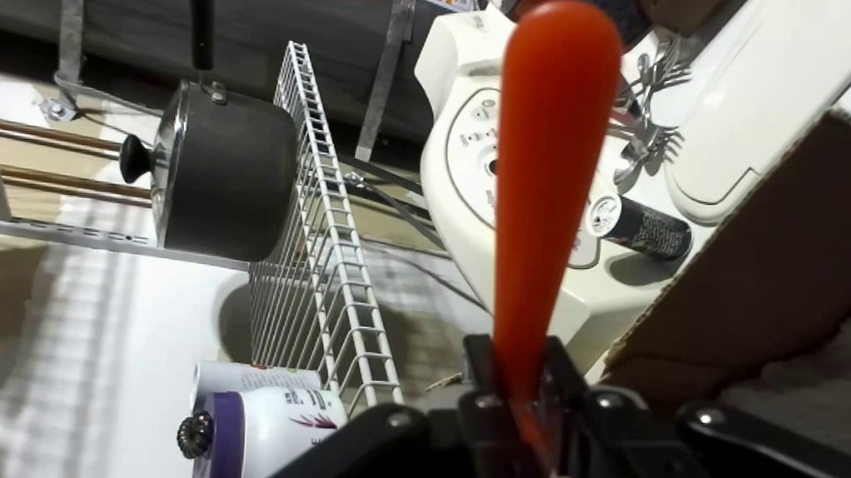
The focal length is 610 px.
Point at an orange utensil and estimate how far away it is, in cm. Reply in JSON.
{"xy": [562, 52], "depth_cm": 9.0}
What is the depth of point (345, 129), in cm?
126.6
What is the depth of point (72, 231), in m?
0.83
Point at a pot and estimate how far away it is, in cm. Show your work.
Pixel: (218, 163)
Edge pixels: (121, 149), (293, 184)
Apparent span = sqrt((293 - 121)^2 + (184 - 149)^2) = 176 px
Physical span: about 19.1 cm
Depth = focal length * physical span / apparent span = 610 * 19.1 / 176 = 66.2 cm
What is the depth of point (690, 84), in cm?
58.5
